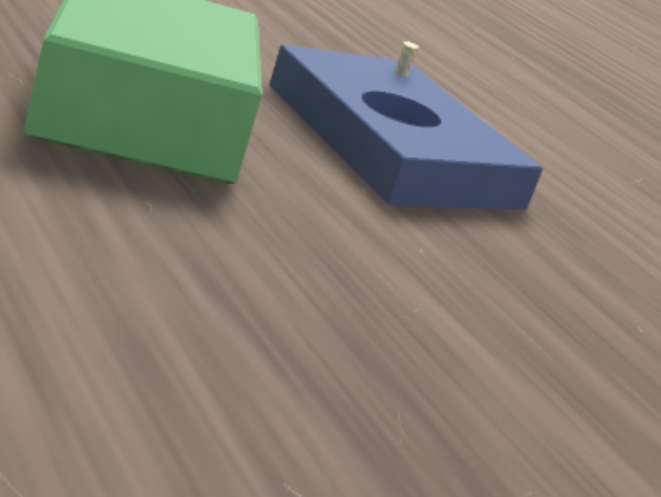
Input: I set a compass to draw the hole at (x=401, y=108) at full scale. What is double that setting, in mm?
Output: 27
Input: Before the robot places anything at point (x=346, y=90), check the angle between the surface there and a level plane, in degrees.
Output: 1
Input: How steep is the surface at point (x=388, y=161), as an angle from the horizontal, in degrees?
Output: 90
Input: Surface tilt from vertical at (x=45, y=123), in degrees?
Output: 0
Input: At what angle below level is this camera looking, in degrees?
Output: 26
